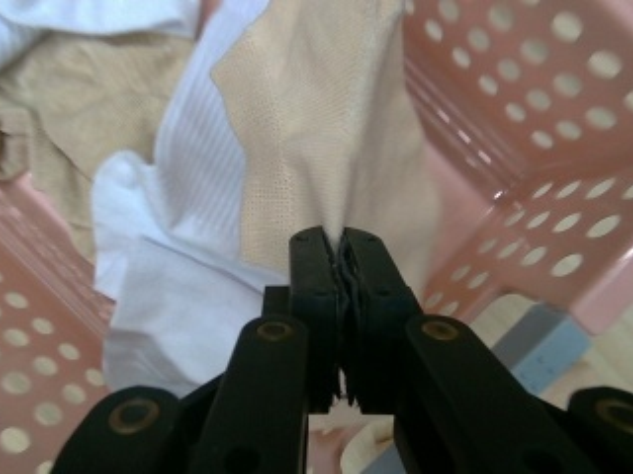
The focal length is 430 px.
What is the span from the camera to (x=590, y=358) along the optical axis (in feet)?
0.656

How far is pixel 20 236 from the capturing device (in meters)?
0.185

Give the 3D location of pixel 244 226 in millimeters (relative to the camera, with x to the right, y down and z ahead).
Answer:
(-27, -4, 159)

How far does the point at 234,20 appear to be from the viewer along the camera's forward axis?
0.560 feet

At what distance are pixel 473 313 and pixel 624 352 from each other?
10.4 centimetres

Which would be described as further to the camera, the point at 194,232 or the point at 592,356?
the point at 592,356

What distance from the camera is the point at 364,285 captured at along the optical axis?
0.083 meters

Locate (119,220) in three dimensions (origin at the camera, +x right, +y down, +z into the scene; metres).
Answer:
(-0.078, -0.007, 0.166)

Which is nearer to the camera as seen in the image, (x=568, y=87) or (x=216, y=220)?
(x=568, y=87)

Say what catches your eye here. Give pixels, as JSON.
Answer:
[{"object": "beige cloth", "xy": [325, 127]}]

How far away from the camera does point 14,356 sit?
0.478ft

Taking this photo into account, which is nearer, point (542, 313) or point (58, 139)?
point (542, 313)

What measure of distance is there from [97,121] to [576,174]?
0.182 m

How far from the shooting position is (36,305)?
0.573ft

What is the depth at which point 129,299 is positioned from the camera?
0.170m

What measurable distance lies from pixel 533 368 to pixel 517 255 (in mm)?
49

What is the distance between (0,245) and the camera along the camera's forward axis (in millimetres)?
181

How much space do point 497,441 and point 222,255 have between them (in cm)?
13.5
